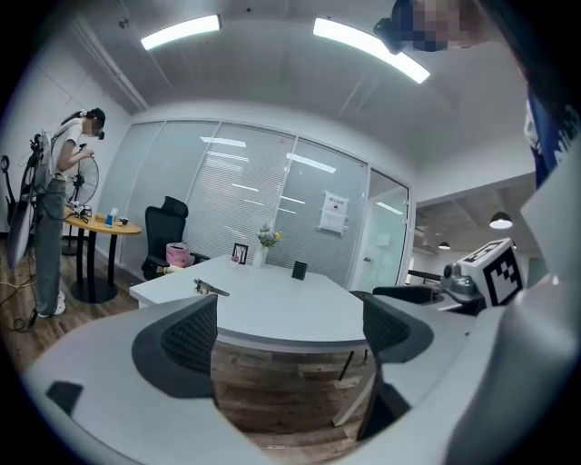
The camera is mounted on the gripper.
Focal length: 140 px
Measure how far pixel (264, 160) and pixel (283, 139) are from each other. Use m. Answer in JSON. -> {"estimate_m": 0.410}
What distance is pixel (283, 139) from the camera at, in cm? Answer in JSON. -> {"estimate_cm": 158.8}
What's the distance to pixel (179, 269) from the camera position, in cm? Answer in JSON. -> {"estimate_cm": 105.0}
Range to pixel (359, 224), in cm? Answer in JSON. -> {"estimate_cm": 168.7}
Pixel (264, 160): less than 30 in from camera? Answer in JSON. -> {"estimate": false}
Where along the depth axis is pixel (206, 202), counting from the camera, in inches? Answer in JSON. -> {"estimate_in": 55.6}
